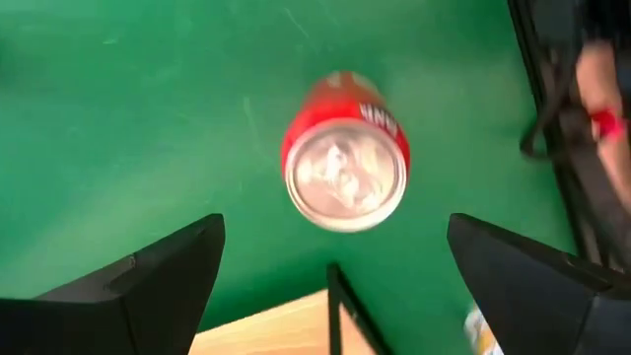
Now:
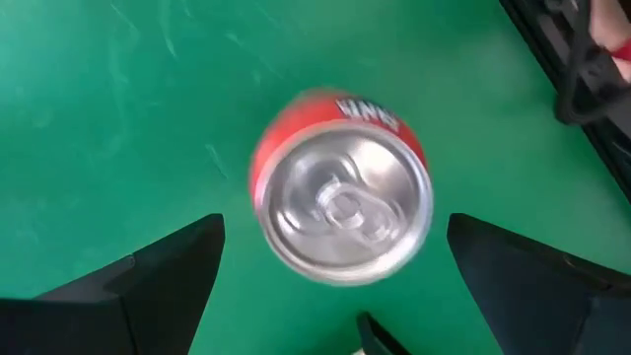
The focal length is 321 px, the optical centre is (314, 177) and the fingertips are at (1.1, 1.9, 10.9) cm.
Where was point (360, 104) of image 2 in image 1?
[375, 109]
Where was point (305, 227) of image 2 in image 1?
[313, 183]
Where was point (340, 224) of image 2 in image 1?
[337, 187]
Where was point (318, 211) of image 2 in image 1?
[326, 176]
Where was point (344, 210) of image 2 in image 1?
[342, 178]
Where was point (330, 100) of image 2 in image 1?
[355, 100]
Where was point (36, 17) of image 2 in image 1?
out of view
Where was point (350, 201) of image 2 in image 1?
[348, 173]
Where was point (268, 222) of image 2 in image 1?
[291, 171]
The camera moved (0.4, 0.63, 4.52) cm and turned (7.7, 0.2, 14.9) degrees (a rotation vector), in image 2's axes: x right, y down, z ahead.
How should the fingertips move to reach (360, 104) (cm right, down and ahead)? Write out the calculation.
Match in image 1: (375, 109)
Lens distortion: small
With the camera's turn undone = (375, 109) rotated by (-7.7, -0.2, -14.9) degrees = (359, 140)
Disparity in y = 140 − 104 = 36 px
Pixels from centre = 140 − 177 = -37 px
Depth = (focal length × move down − pixels from centre × move ahead) ÷ disparity = (321 × 0.63 − (-37) × 4.52) ÷ 36 = (202.23 − (-167.24)) ÷ 36 = 369.47 ÷ 36 = 10.3 cm
Right of the camera = (x − centre x) × depth ÷ focal length = (360 − 314) × 10.3 ÷ 321 = 1.5 cm
Down from the camera = (y − centre y) × depth ÷ focal length = (104 − 177) × 10.3 ÷ 321 = -2.3 cm
Offset = (right, down, depth) − fingertips = (1.5, -2.3, 10.3) − (1.1, 1.9, 10.9) = (0.4, -4.2, -0.6) cm
Between the fingers? no
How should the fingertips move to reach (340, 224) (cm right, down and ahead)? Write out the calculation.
Match in image 1: (337, 187)
Lens distortion: small
With the camera's turn undone = (337, 187) rotated by (-7.7, -0.2, -14.9) degrees = (344, 224)
Disparity in x = 344 − 340 = 4 px, too small to triangulate
Depth by eye ≈ 10.7 cm
Right of the camera = (x − centre x) × depth ÷ focal length = (340 − 314) × 10.7 ÷ 321 = 0.9 cm
Down from the camera = (y − centre y) × depth ÷ focal length = (224 − 177) × 10.7 ÷ 321 = 1.6 cm
Offset = (right, down, depth) − fingertips = (0.9, 1.6, 10.7) − (1.1, 1.9, 10.9) = (-0.2, -0.3, -0.2) cm
Between the fingers? yes
